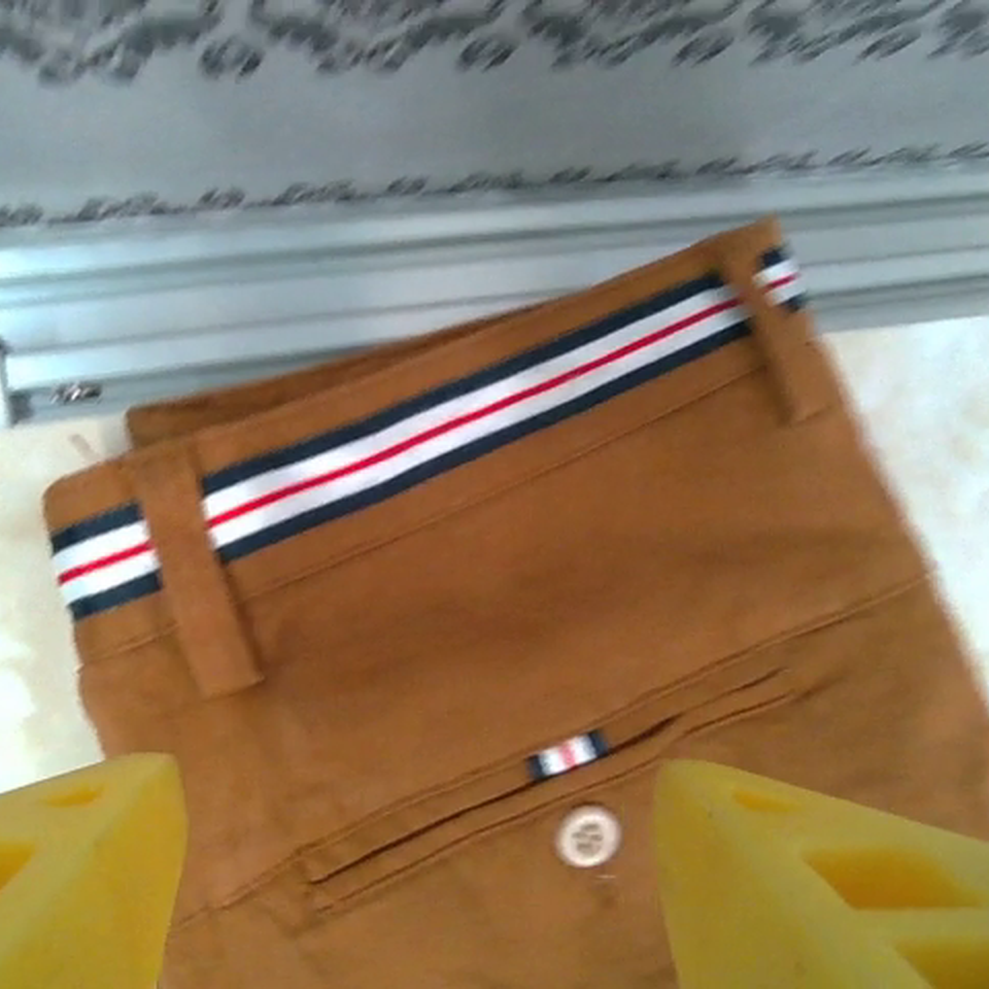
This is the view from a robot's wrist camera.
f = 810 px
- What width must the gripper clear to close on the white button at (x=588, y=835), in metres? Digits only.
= 0.016
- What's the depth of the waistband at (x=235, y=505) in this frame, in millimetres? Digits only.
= 199
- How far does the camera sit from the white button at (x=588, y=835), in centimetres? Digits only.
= 20.4
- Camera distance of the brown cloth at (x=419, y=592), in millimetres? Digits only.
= 209
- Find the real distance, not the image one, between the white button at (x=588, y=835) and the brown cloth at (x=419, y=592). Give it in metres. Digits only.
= 0.075
